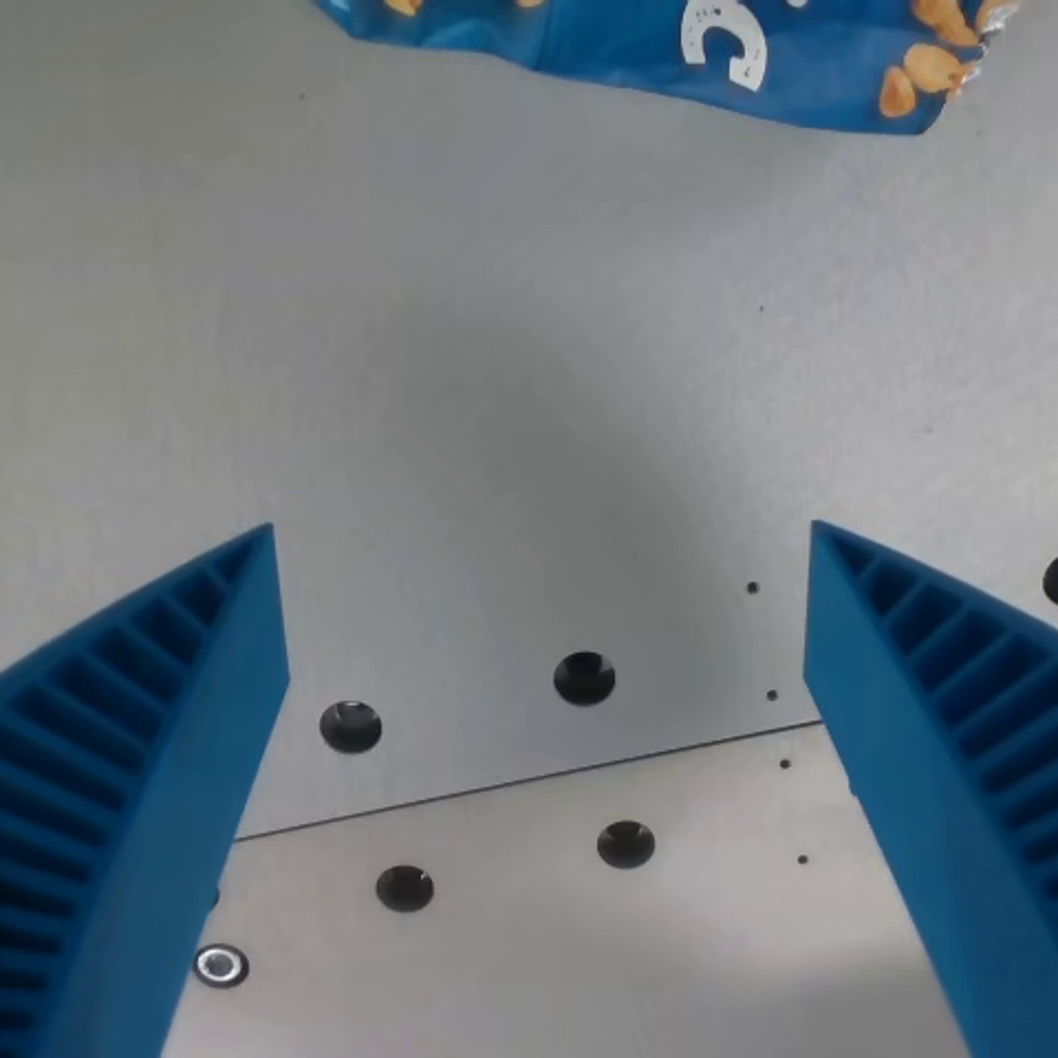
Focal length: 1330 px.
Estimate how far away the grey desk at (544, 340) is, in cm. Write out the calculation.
True size ≈ 19.7 cm
Edge pixels: (544, 78), (544, 772)
Size in pixels = 772 - 78 = 694 px
Distance from the camera = focal length × true size / size in pixels = 1330 × 19.7 / 694 = 37.8 cm
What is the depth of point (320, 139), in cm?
32.0
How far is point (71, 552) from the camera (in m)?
0.36
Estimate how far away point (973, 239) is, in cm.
33.3
